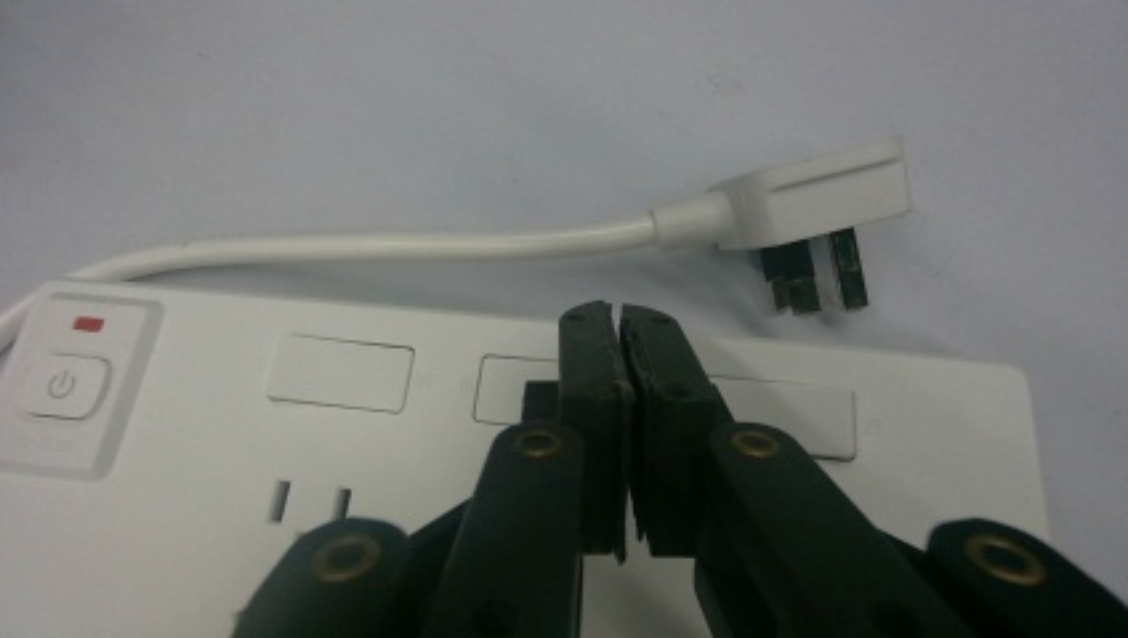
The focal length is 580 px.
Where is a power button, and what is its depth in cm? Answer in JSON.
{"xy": [65, 381], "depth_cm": 12.0}
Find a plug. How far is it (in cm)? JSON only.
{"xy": [786, 206], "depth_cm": 11.5}
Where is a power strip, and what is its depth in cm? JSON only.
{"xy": [222, 418], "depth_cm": 11.8}
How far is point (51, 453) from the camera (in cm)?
11.6
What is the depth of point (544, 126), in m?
0.164
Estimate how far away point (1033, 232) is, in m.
0.144
